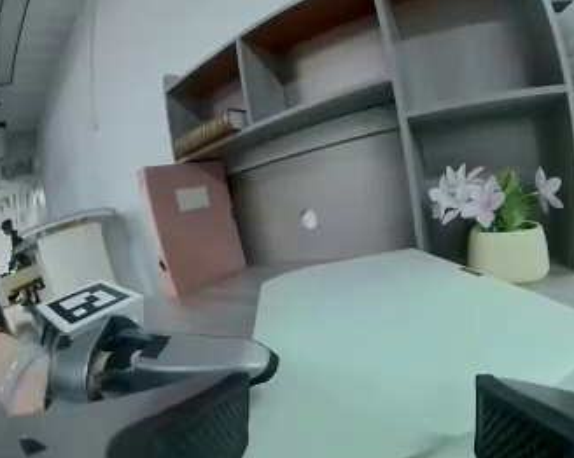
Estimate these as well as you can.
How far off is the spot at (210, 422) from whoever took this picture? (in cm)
6.6 centimeters
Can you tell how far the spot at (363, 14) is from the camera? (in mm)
471 millimeters
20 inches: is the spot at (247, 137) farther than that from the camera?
Yes
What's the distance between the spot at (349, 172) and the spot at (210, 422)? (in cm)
56.7 centimeters
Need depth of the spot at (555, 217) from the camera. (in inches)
11.8 inches
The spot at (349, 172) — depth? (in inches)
22.7 inches
